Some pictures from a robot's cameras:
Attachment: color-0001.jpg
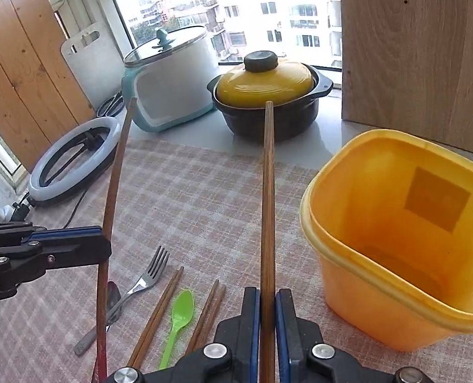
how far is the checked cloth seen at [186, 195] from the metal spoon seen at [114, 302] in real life 17.5 centimetres
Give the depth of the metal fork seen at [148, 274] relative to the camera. 32.5 centimetres
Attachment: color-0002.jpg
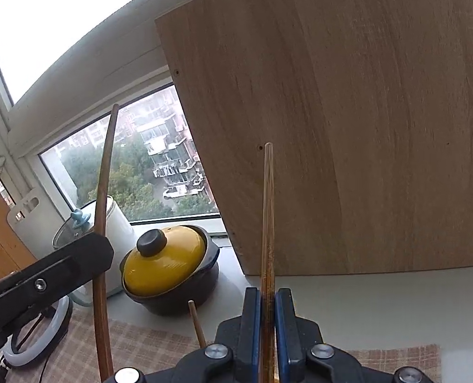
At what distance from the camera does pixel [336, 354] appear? 7.1 centimetres
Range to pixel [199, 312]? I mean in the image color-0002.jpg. 42.5 centimetres
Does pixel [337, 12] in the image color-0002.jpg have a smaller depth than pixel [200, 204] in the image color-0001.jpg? yes
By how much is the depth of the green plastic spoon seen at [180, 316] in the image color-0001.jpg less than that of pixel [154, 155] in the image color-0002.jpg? 30.5 centimetres
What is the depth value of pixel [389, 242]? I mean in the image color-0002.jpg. 33.6 centimetres
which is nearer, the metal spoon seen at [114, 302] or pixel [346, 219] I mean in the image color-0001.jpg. pixel [346, 219]
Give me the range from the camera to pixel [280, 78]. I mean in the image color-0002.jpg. 29.7 centimetres
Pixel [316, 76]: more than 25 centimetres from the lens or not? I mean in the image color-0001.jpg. yes
